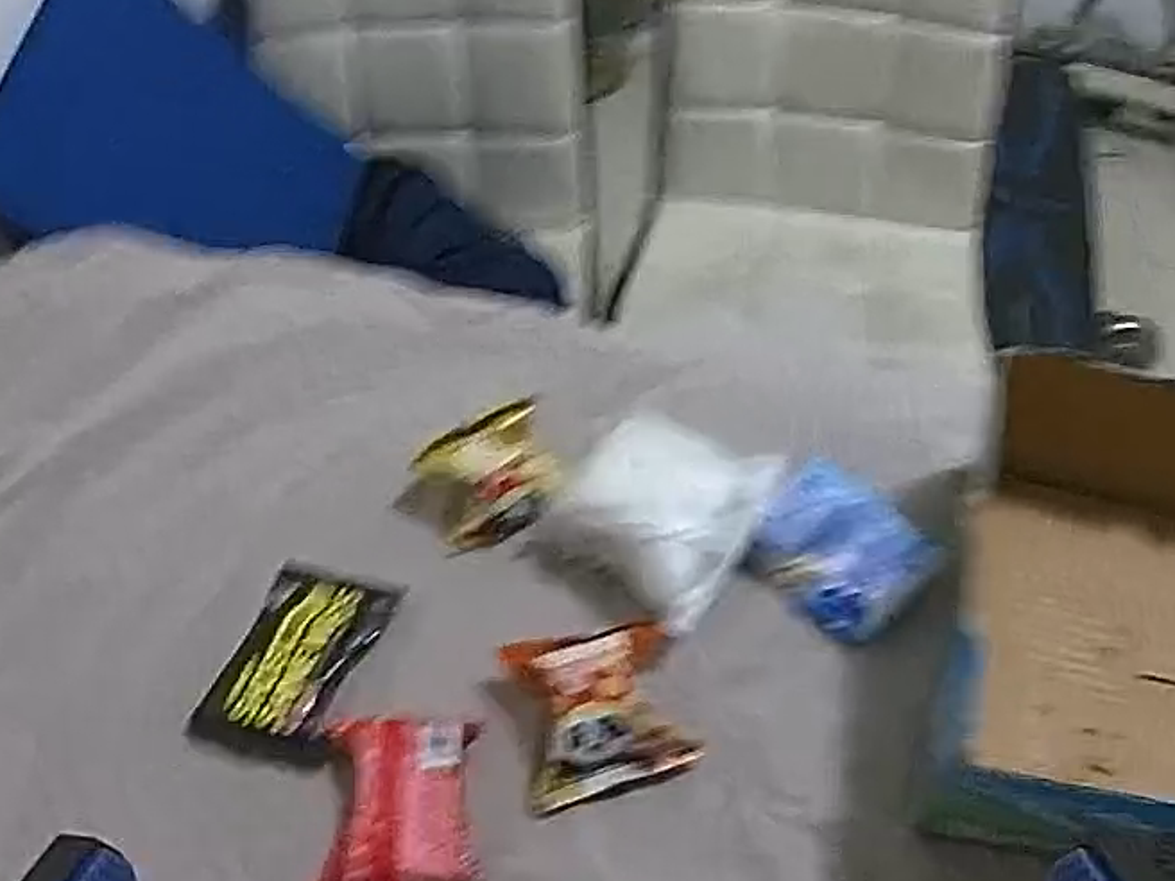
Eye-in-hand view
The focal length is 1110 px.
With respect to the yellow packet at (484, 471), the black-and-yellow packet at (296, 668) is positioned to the left in the frame.
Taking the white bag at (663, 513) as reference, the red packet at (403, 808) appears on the left side in the photo.
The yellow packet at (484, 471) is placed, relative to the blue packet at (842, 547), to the left in this shot.
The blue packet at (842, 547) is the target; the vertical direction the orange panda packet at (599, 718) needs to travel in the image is up.
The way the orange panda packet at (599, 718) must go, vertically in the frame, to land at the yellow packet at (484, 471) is up.
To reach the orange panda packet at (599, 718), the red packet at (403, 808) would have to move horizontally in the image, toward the right.
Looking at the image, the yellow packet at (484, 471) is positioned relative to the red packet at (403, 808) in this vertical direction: up.
